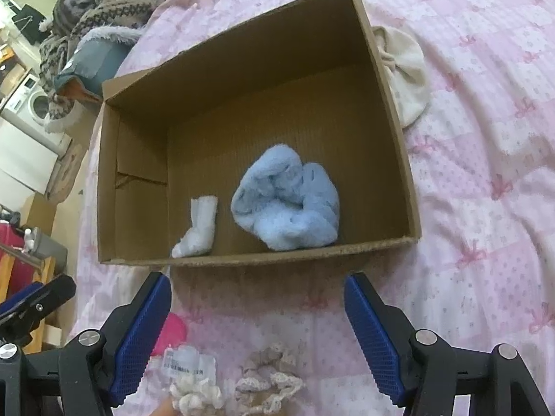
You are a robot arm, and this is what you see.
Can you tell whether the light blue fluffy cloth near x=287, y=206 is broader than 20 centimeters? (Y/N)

N

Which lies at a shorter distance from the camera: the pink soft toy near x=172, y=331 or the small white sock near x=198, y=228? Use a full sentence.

Of the pink soft toy near x=172, y=331 and the small white sock near x=198, y=228, the camera is closer to the pink soft toy.

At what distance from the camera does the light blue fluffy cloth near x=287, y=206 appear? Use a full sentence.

The light blue fluffy cloth near x=287, y=206 lies at roughly 24.7 centimeters from the camera.

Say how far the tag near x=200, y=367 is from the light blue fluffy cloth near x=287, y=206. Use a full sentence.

The real-world distance between the tag near x=200, y=367 and the light blue fluffy cloth near x=287, y=206 is approximately 16.8 centimeters.

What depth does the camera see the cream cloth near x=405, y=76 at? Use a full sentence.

From the lens, the cream cloth near x=405, y=76 is about 28.0 centimeters away.

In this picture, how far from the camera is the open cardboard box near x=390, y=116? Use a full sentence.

The depth of the open cardboard box near x=390, y=116 is 15.8 centimeters.

